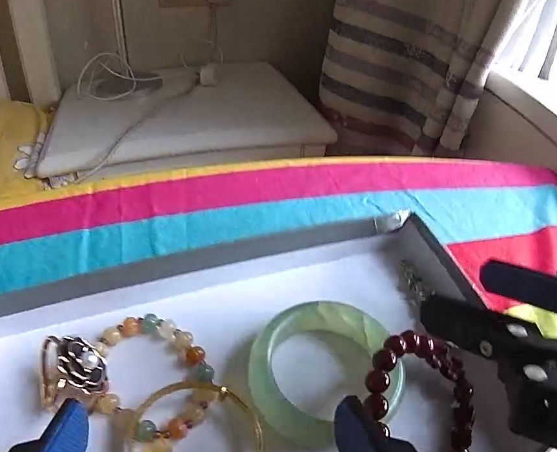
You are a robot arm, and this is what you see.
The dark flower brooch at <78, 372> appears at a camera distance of 15 cm.
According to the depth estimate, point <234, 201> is 29 cm from the camera.
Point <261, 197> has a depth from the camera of 30 cm.
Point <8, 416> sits 15 cm from the camera.
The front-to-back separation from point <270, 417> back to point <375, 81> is 57 cm.
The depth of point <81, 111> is 72 cm.
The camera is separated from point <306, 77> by 106 cm.
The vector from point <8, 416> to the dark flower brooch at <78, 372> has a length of 5 cm.
